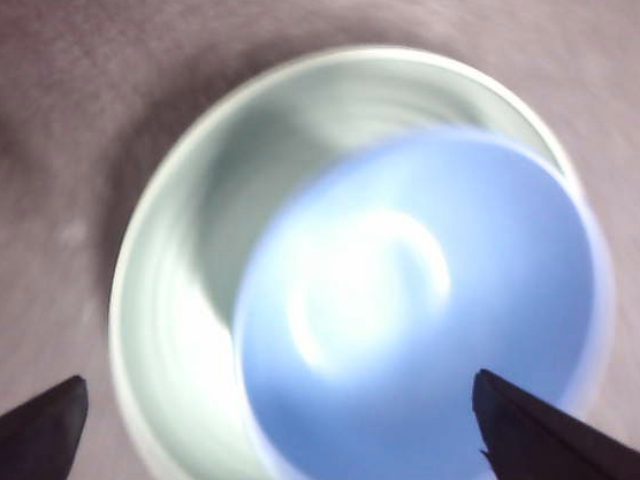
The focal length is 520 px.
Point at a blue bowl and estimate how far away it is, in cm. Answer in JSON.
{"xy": [441, 258], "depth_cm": 22.1}
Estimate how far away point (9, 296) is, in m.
0.189
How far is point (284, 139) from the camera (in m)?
0.202
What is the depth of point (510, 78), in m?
0.225
